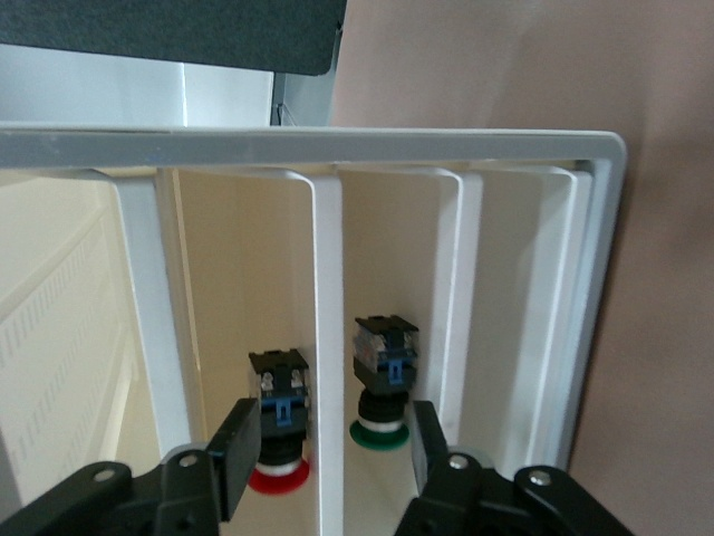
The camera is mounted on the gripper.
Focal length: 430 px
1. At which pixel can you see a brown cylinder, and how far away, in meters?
no brown cylinder visible
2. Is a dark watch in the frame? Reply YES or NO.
NO
3. distance from camera to the surface at <507, 246>? [meters] Just the number.
0.272
4. Find a red-capped button. Give the pixel, then the depth in meters.
<280, 430>, 0.240 m
